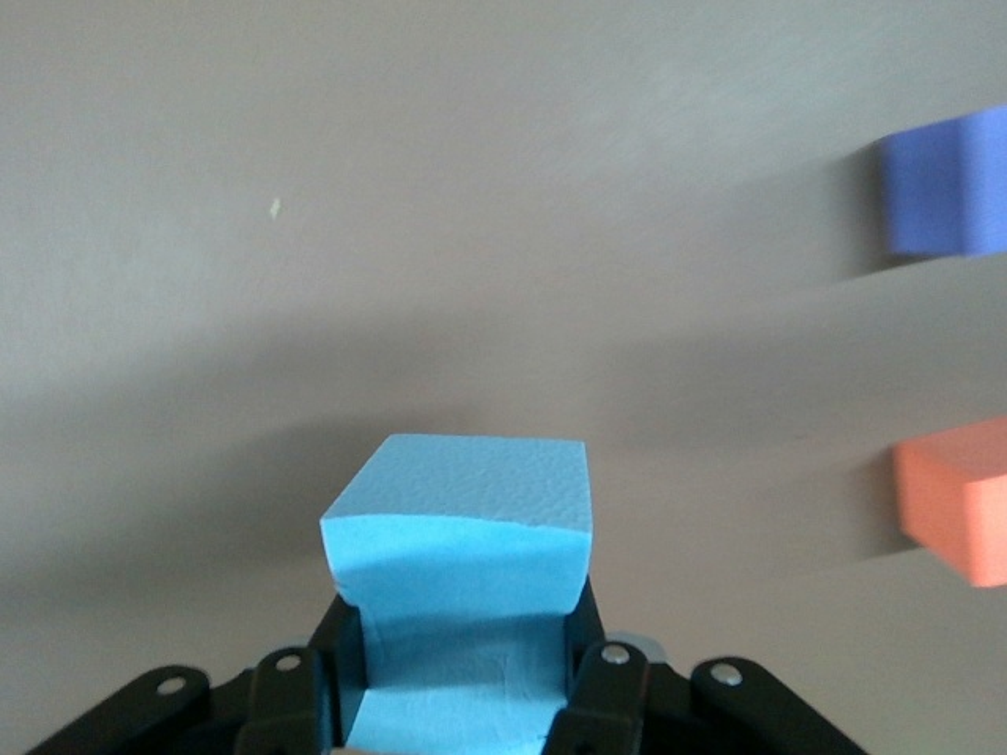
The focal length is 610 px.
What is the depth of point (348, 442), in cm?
34.8
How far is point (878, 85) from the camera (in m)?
0.298
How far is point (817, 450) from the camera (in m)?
0.348
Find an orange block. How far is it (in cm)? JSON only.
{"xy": [949, 471], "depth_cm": 31.3}
